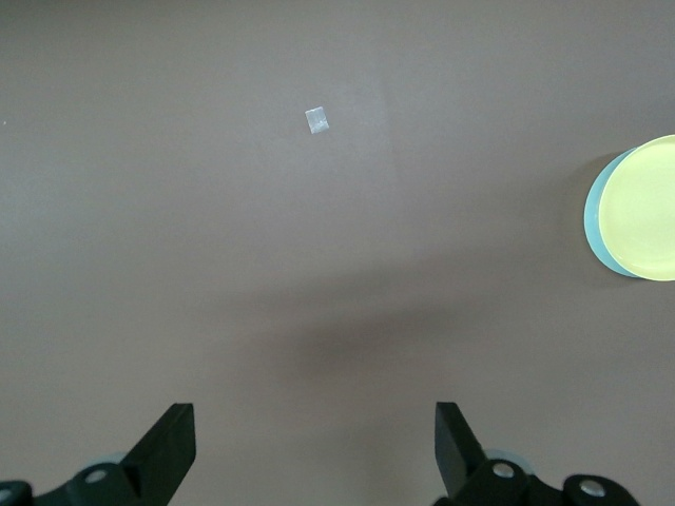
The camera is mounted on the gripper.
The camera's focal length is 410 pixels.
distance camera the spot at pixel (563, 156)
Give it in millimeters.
Approximately 527 mm.
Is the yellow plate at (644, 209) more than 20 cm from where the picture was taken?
Yes.
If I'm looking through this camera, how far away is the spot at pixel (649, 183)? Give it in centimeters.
Approximately 51.5 cm.
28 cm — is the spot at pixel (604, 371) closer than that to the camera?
No.
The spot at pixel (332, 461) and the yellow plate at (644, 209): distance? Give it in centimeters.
Approximately 55.1 cm.
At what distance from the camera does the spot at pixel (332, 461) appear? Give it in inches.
Approximately 23.9 in.
